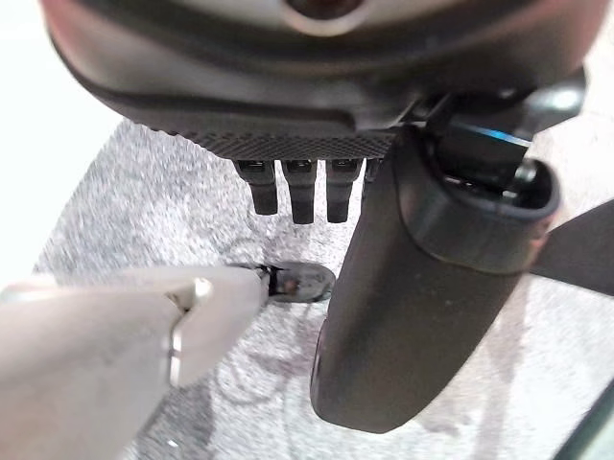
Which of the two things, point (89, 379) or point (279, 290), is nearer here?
point (89, 379)

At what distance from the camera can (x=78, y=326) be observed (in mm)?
98

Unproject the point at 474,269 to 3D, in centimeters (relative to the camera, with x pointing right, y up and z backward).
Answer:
(2.8, -0.5, -5.2)

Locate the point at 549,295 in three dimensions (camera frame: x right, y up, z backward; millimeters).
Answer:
(423, -97, -529)

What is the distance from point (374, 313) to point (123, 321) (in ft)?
0.354

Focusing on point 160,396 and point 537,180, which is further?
point 160,396

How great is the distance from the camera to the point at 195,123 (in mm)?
61

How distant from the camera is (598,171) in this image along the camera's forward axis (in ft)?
1.848

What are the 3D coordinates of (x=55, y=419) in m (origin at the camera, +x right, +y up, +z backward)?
(-0.079, -0.052, -0.084)

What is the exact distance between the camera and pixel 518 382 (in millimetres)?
503

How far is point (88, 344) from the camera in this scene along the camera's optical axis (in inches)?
3.79

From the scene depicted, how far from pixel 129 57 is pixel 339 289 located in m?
0.062

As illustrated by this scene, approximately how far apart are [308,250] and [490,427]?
1.415 ft

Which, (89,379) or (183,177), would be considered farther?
(183,177)

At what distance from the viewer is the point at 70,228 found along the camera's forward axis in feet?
1.465

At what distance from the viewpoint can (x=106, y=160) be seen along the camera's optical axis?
0.464m

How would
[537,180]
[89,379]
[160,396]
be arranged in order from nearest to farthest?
[537,180]
[89,379]
[160,396]

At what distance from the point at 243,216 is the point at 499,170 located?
0.466 metres

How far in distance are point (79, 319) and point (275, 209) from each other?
0.109 m

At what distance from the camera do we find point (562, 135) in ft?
1.847

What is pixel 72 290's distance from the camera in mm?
119

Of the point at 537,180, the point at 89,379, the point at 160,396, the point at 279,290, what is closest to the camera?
the point at 537,180

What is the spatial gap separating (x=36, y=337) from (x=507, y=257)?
0.414 feet
